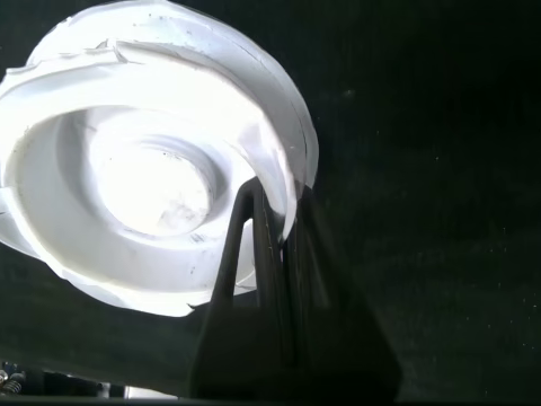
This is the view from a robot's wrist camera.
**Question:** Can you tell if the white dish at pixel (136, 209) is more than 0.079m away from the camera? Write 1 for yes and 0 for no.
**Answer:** 1

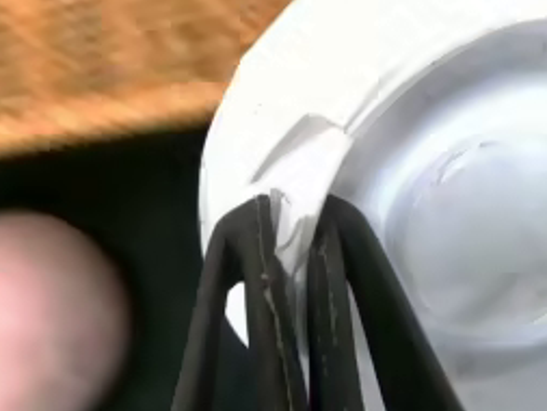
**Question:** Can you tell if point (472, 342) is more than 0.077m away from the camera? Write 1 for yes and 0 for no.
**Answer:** 1

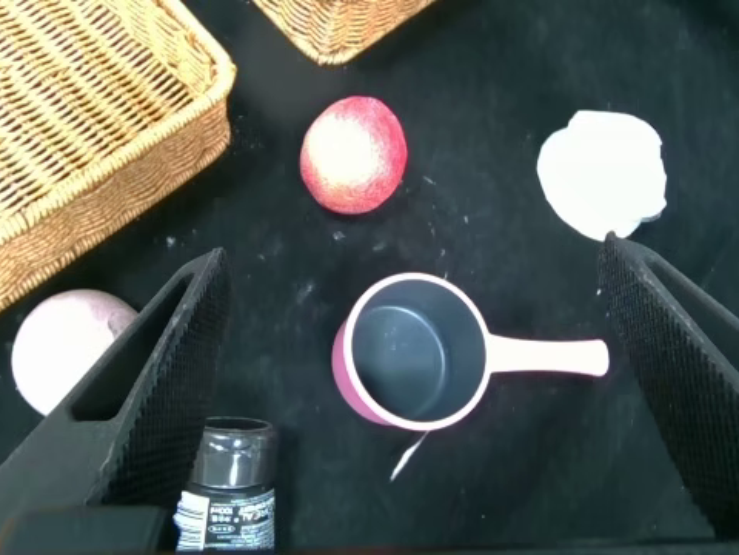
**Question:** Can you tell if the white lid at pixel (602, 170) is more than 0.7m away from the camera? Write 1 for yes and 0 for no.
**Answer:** 0

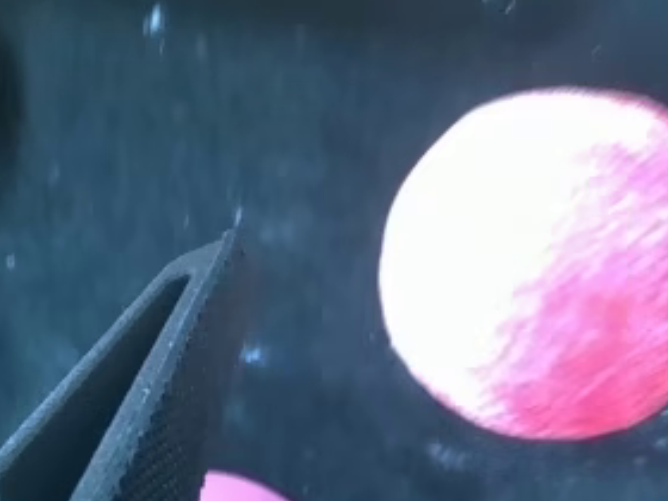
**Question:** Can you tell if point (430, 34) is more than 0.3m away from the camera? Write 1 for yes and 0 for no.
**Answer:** 0

